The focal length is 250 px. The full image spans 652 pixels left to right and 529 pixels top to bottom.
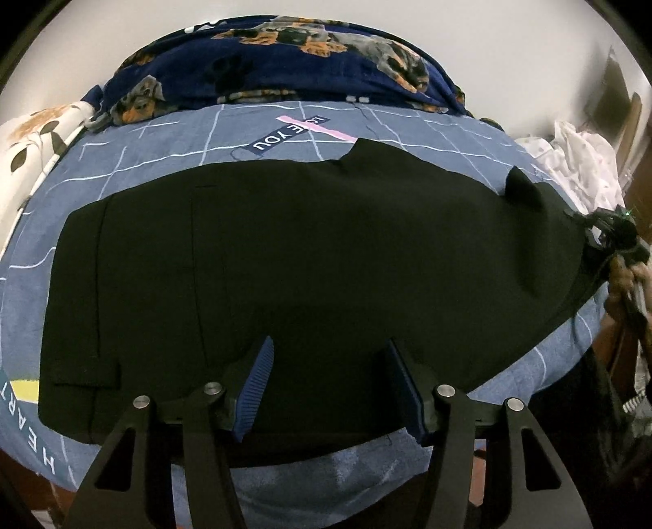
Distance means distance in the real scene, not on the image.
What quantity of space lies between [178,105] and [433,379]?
45.9 cm

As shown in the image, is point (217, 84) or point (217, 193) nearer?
point (217, 193)

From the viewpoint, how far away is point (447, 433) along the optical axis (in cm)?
5.4

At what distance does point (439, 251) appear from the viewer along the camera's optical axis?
15.5 cm

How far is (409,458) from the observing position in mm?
101

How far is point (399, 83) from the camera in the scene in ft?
1.158

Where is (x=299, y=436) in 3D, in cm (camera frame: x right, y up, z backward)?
(-1.2, -7.2, -9.5)

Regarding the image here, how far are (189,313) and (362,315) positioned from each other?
8.6 cm

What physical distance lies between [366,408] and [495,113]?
3.401ft

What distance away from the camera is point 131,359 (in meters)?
0.088

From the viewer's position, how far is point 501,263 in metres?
0.166

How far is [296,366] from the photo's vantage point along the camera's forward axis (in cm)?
10.8

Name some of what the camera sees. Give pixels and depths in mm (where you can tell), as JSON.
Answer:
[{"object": "dog-print blanket", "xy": [285, 53]}, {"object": "black pants", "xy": [285, 252], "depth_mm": 132}, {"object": "bed", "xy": [367, 134]}]

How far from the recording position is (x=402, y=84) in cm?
35.5

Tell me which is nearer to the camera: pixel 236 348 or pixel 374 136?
pixel 236 348

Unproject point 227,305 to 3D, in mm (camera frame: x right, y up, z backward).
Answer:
(-48, -14, -113)

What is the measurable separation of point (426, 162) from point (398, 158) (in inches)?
1.42

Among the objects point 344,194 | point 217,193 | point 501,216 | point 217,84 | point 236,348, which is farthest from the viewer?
point 217,84
